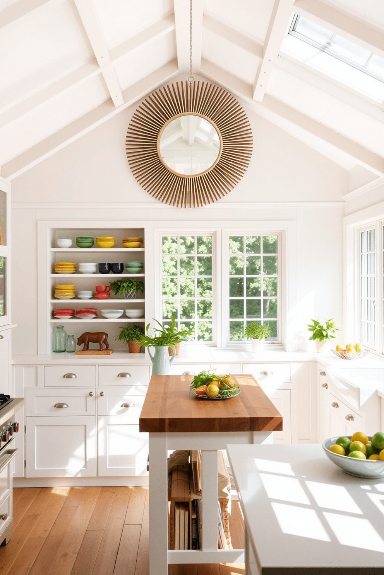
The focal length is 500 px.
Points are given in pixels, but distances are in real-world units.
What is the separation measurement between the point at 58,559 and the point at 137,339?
186 centimetres

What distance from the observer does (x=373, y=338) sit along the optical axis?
13.5 feet

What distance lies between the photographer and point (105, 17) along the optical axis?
301cm

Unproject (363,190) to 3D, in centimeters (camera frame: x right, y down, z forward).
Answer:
(137, -78, 397)

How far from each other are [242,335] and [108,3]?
2923mm

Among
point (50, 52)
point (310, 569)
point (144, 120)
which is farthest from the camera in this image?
point (144, 120)

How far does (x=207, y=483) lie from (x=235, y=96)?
3303 millimetres

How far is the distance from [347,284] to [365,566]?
3.47 m

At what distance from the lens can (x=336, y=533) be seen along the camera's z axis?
1314mm

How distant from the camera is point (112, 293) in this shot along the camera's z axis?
4.67m

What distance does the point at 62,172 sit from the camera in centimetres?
441

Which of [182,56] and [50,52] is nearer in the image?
[50,52]

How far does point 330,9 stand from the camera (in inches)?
101

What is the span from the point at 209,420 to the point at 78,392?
1968mm

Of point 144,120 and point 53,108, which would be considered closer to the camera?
point 53,108

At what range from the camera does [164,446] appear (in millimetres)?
2535

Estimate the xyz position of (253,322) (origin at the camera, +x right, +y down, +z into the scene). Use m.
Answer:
(0.58, 0.33, 4.65)

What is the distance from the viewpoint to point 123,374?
4.12m

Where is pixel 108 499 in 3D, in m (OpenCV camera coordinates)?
(-0.65, 1.67, 3.89)

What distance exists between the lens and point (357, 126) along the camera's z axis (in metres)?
3.45

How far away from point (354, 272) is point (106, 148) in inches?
97.6

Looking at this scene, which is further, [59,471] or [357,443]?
[59,471]

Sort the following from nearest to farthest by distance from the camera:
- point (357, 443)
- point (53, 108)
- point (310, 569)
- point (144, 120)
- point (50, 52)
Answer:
point (310, 569), point (357, 443), point (50, 52), point (53, 108), point (144, 120)
